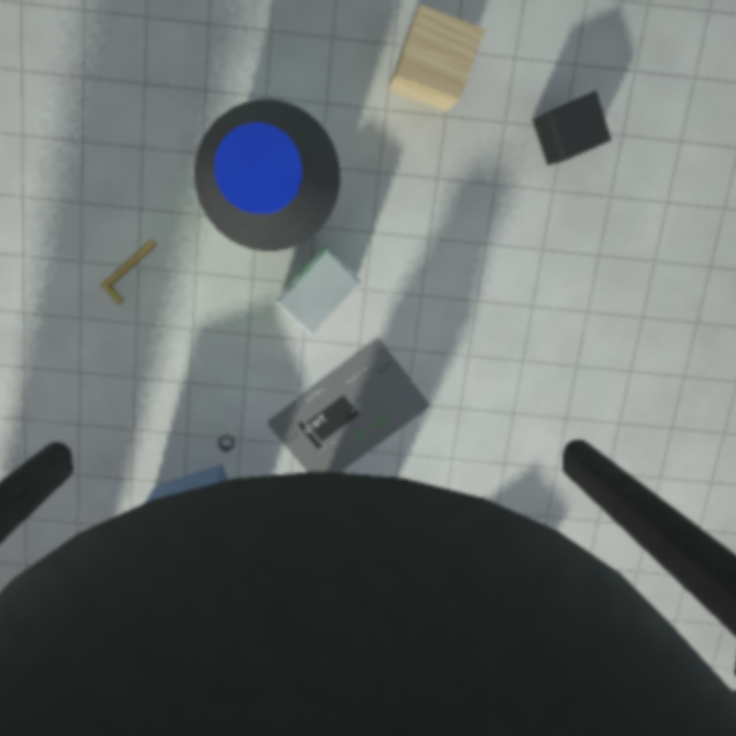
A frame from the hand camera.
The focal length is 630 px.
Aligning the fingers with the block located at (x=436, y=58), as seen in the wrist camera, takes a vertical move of 0.135 metres up.
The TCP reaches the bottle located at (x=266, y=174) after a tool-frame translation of 0.017 metres to the left, 0.070 metres up and 0.091 metres forward.
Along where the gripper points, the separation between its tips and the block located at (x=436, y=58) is 0.196 metres.
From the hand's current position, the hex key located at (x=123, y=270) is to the left.
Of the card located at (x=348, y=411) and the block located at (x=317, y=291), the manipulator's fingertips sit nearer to the block.
